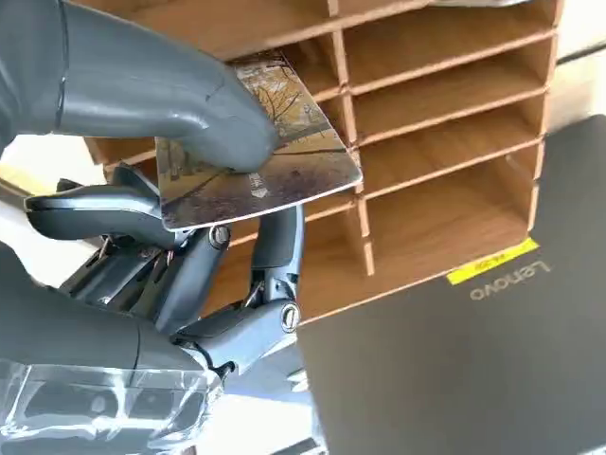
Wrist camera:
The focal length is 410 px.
Measured from the camera, the spot at (575, 76) is forty-four centimetres away.
The estimated depth of the spot at (565, 366) from the camera is thirty-one centimetres.
Of the spot at (511, 357) and the spot at (412, 266), the one farther from the camera is the spot at (511, 357).
